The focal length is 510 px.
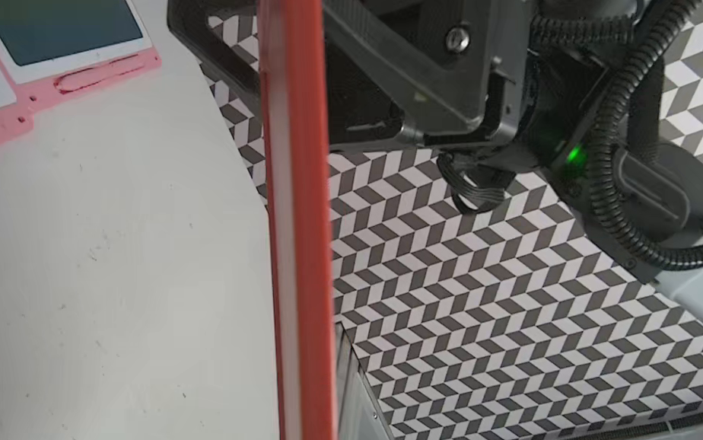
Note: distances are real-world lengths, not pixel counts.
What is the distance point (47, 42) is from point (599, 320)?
71.7 centimetres

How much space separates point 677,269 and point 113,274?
314 millimetres

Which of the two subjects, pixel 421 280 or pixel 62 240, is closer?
pixel 62 240

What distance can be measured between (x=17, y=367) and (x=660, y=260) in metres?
0.32

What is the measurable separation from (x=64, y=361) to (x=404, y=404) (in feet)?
2.14

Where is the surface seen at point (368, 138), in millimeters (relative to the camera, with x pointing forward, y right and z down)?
(208, 6, -29)

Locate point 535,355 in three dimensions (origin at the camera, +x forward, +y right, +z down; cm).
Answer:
(77.0, 25.8, 18.6)

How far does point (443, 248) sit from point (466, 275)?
0.05m

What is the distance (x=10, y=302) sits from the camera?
233 mm

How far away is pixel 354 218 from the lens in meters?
0.70

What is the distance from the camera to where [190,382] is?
1.157 feet

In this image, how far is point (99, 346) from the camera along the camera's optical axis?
0.28 meters

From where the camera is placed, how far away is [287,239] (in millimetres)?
68

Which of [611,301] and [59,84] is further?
[611,301]

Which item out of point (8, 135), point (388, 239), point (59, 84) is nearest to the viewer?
point (8, 135)

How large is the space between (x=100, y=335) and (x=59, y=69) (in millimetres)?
170

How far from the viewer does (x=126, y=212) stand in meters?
0.35

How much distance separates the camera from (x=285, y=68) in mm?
63

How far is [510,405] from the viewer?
812mm

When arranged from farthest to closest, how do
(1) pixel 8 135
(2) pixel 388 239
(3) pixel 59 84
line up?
(2) pixel 388 239 > (3) pixel 59 84 > (1) pixel 8 135

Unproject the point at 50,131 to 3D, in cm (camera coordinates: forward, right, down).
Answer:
(29.9, -18.7, -5.1)

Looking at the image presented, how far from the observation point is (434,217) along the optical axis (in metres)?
0.69
